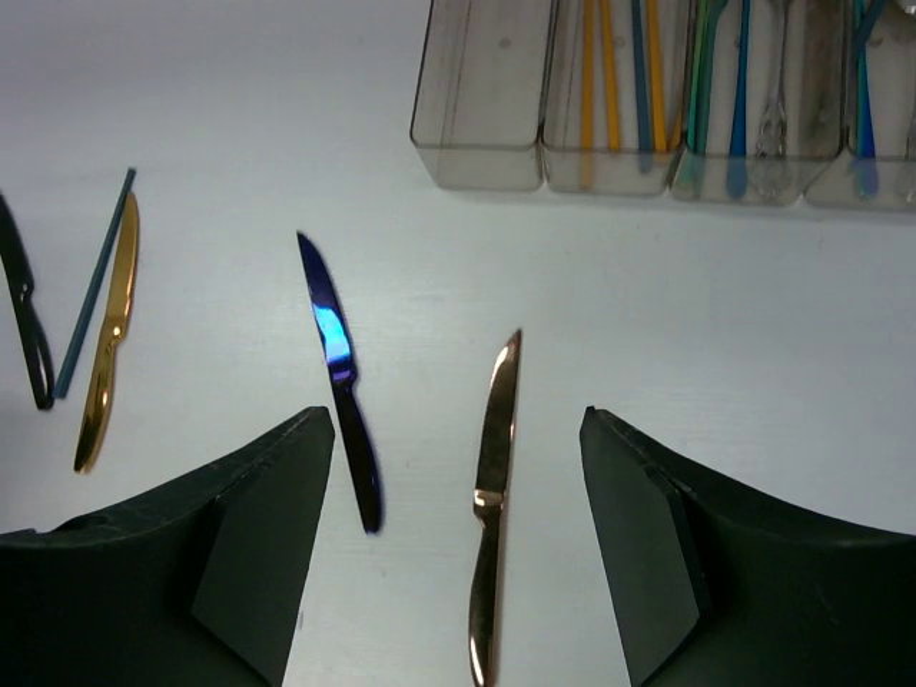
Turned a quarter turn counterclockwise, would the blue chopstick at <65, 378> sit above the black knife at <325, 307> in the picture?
no
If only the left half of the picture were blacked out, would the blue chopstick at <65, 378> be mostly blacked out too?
yes
